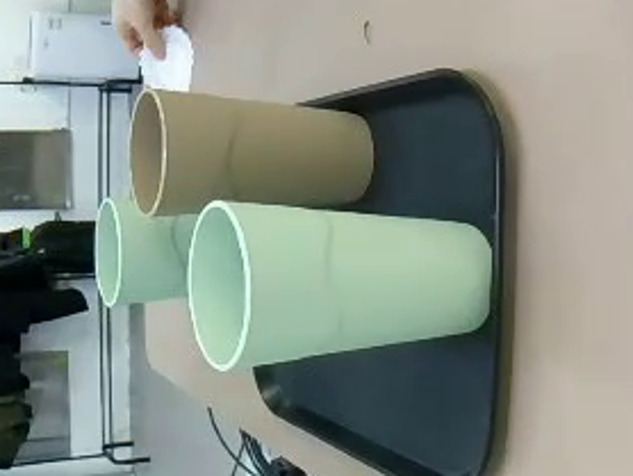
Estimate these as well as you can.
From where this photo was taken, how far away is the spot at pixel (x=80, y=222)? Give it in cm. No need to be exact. approximately 406 cm
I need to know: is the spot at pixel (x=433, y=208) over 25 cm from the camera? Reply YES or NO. YES
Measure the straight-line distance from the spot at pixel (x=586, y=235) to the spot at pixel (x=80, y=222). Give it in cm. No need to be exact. approximately 389 cm
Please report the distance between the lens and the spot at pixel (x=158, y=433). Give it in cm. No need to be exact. approximately 403 cm
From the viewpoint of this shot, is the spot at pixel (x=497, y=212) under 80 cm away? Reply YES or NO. YES
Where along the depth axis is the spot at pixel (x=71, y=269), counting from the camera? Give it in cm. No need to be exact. approximately 400 cm
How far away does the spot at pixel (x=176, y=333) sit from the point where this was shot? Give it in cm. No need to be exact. approximately 100 cm
